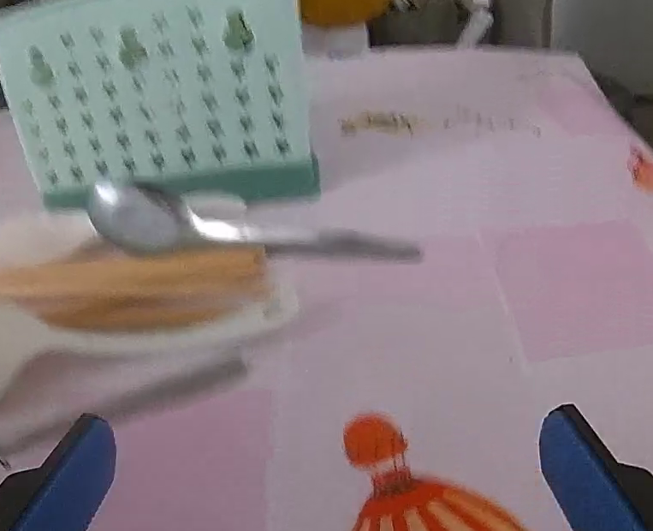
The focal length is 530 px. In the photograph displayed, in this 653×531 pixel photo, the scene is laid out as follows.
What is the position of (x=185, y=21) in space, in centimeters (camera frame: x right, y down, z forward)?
(-7.0, -12.1, 23.6)

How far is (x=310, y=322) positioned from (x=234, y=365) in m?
0.040

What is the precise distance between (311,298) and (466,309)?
0.238 feet

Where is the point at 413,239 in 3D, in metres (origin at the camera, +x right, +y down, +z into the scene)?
(0.047, -0.014, 0.281)

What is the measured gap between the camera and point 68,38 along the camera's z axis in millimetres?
240

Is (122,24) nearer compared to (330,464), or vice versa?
(330,464)

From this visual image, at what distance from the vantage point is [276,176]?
0.298 m

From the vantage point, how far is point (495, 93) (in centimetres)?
45.2

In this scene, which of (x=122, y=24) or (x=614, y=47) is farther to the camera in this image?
(x=614, y=47)

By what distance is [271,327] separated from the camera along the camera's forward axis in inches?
9.26

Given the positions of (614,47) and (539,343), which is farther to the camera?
(614,47)

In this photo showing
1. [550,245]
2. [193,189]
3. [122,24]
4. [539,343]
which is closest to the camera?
[539,343]

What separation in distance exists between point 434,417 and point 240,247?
144 millimetres

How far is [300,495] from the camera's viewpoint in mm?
168

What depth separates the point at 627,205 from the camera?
293 millimetres

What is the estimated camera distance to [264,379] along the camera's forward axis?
0.692ft

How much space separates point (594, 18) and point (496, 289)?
1738 mm

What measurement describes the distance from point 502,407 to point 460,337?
4.0cm

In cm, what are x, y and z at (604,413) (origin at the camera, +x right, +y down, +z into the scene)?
(10.9, 5.8, 18.0)

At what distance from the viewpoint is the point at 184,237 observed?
0.916 feet

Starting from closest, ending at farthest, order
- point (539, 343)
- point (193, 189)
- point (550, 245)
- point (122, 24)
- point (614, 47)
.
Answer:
point (539, 343) < point (122, 24) < point (550, 245) < point (193, 189) < point (614, 47)

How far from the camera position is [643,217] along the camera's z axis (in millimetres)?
282

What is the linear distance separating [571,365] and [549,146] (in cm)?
21.5
